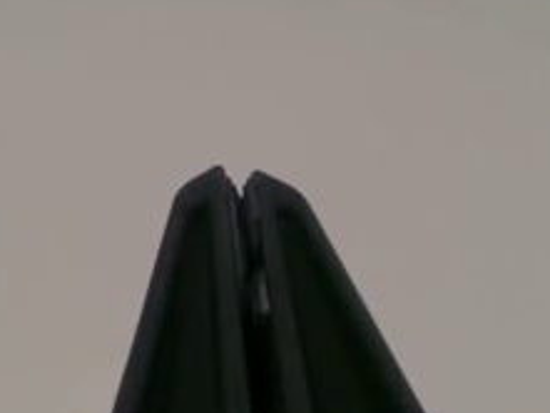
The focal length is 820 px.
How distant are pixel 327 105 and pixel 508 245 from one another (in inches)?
6.02

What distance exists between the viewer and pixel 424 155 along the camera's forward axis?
0.510m

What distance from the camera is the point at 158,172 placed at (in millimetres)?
468

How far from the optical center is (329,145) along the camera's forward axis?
508 millimetres

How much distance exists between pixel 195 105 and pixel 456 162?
0.168 m

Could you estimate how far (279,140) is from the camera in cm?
50.4

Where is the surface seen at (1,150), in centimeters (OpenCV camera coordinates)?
(-16.5, -3.3, 46.9)

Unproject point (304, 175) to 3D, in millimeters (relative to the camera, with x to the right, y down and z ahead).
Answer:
(16, -18, 481)

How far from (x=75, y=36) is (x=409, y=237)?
0.945ft

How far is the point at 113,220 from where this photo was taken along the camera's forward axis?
433mm

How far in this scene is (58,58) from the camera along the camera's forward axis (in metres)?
0.552

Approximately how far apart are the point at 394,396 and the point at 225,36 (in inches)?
21.14

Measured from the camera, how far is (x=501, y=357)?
39.7 cm

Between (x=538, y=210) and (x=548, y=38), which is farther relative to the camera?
(x=548, y=38)

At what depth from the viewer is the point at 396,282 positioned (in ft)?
1.397

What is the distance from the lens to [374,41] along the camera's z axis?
0.614m

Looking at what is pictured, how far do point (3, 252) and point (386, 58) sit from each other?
1.046ft

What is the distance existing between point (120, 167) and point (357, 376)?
0.398 meters

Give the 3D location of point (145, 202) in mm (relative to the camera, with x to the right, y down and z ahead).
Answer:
(-74, -1, 448)

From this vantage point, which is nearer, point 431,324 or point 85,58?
point 431,324

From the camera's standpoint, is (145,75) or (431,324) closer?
(431,324)
